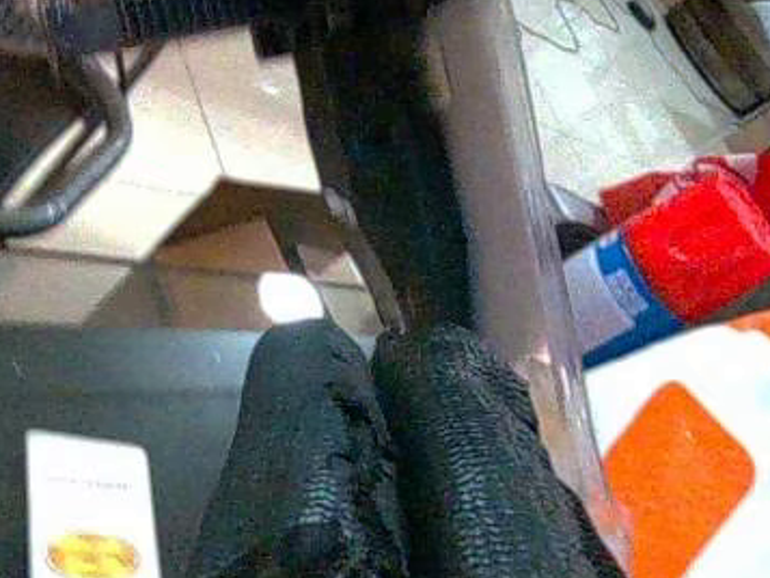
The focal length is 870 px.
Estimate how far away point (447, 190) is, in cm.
15.6
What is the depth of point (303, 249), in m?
1.00
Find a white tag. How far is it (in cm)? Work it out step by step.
Location: (93, 540)
Endpoints: (28, 545), (155, 540)
Size in pixels = √((155 - 28)² + (545 - 540)²) = 127 px
True size ≈ 4.6 cm
Depth = focal length · true size / size in pixels = 870 · 4.6 / 127 = 31.5 cm
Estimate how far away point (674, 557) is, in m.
0.28
